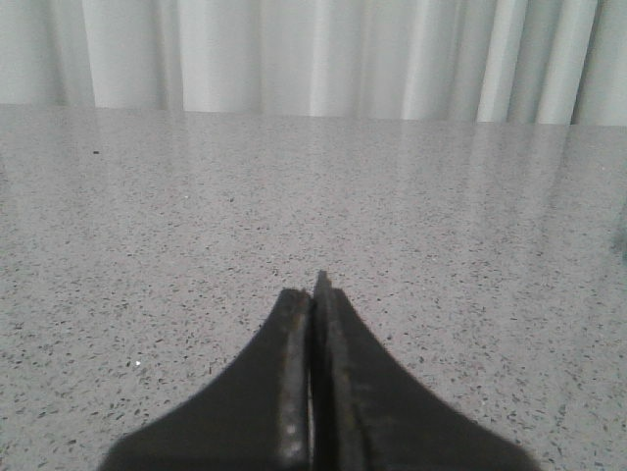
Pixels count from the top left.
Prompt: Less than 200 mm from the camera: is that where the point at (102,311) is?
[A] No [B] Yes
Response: A

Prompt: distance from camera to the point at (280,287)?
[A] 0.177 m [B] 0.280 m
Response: B

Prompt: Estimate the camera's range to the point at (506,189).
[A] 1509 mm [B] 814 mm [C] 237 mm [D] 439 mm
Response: D

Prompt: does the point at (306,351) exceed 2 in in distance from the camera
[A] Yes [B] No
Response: A

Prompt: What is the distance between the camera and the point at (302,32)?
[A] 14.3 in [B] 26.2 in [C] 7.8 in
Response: B

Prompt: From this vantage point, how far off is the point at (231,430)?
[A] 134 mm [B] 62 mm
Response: B

